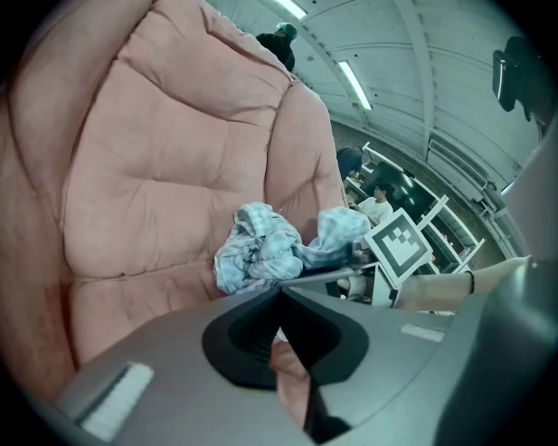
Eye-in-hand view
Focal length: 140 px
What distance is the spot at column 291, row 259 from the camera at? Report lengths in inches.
6.4 inches.
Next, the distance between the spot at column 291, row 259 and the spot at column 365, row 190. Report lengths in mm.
3002 millimeters.
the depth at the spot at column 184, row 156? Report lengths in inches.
7.6 inches.
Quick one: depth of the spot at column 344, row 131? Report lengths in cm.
357.0 centimeters.
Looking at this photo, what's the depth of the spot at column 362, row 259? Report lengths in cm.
14.7 centimeters.
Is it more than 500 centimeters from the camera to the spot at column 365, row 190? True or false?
False.
